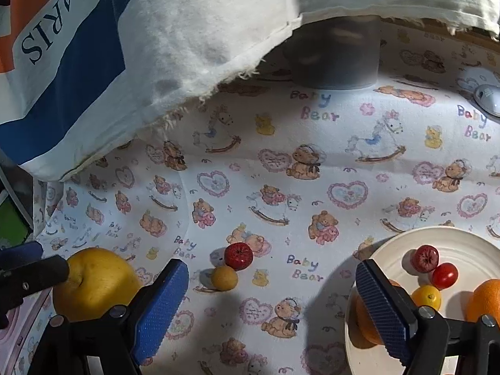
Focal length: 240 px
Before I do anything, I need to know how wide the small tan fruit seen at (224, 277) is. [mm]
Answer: 24 mm
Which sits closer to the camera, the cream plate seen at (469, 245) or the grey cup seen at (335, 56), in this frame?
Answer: The grey cup
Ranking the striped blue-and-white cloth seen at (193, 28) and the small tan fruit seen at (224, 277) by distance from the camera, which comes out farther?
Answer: The small tan fruit
